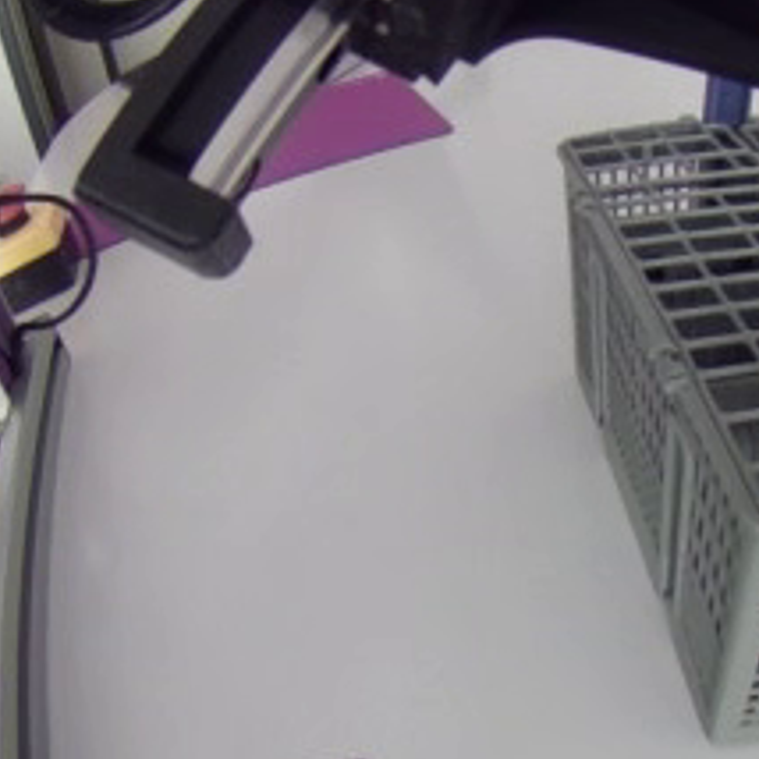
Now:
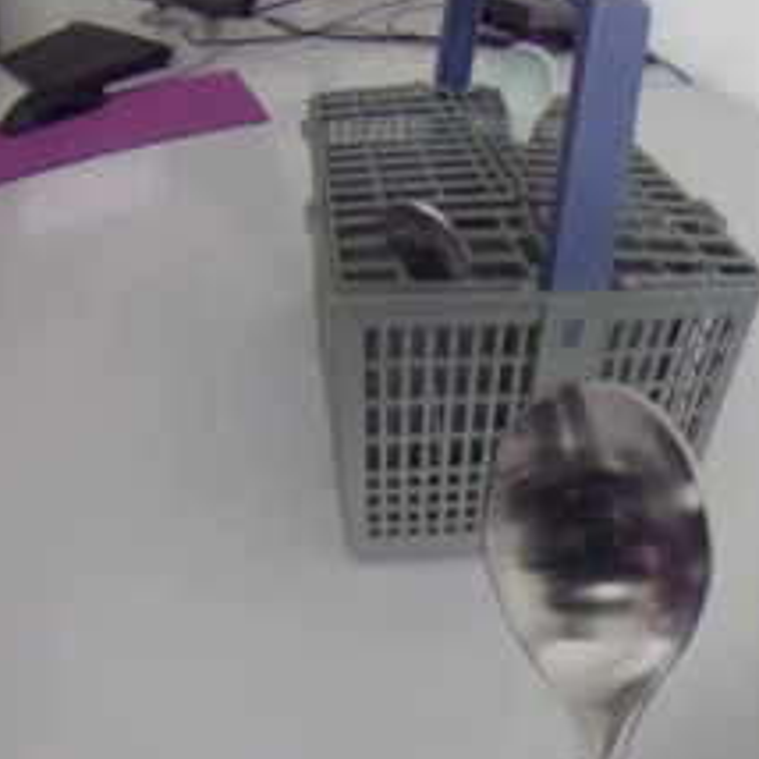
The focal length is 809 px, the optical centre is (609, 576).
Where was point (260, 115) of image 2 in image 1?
[442, 126]
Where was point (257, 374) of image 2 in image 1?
[537, 484]
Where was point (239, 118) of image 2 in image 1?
[418, 132]
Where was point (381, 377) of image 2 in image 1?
out of view
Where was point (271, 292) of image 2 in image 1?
[525, 365]
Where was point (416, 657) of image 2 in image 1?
out of view
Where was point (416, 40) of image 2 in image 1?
hidden
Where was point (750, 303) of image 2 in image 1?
out of view
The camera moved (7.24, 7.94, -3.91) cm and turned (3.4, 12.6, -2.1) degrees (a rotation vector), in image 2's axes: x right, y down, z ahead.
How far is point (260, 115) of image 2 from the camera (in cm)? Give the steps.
In image 1: (442, 126)
Lens distortion: too large to triangulate
Depth ≈ 62.2 cm
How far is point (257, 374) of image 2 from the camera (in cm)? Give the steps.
In image 1: (537, 484)
Lens distortion: too large to triangulate
Depth ≈ 36.6 cm
